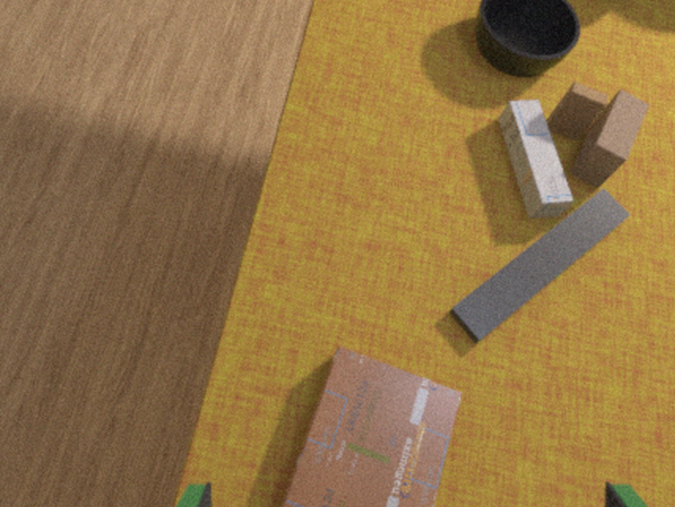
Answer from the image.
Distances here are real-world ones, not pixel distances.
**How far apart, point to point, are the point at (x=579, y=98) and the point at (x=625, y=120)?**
1.8 inches.

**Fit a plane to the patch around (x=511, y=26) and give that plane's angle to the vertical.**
90 deg.

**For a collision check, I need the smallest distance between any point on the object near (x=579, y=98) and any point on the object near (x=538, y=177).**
0.6 inches.

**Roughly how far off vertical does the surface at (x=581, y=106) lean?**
1 deg.

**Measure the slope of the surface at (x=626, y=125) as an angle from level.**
0 deg.

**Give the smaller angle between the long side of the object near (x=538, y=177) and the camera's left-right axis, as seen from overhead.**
81 deg.

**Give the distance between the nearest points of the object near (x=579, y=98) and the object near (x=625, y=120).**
0.3 inches.

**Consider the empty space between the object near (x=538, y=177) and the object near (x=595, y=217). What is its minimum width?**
0.2 inches.

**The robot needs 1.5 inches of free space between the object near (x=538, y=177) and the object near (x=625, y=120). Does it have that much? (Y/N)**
N.

